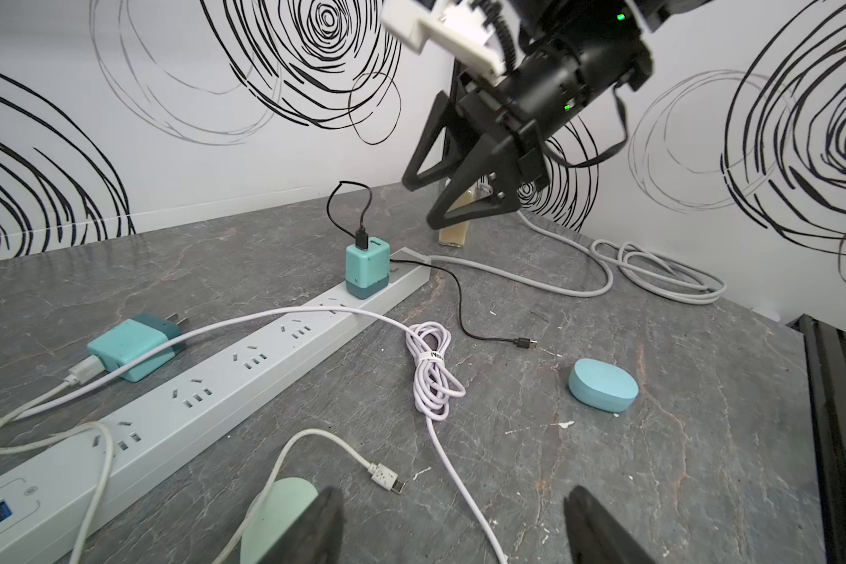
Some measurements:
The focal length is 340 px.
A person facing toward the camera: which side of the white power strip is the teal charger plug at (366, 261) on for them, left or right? Left.
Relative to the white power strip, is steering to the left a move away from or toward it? Toward.
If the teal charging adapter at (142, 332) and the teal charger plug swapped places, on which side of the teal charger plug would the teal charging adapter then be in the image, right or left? Right.
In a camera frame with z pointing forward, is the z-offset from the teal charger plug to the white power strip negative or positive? Negative.
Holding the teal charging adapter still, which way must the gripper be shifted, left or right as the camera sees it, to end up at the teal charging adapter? Left.
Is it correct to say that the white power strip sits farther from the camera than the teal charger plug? No.
